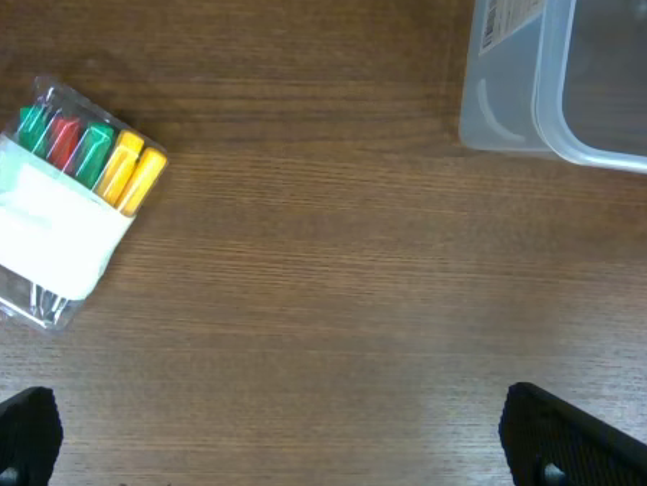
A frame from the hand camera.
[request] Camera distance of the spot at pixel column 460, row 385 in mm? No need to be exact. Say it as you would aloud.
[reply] two hundred seventy-one millimetres
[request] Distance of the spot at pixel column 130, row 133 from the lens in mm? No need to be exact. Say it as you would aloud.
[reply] two hundred eighteen millimetres
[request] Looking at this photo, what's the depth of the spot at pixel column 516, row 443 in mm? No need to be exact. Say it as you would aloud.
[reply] ninety-four millimetres
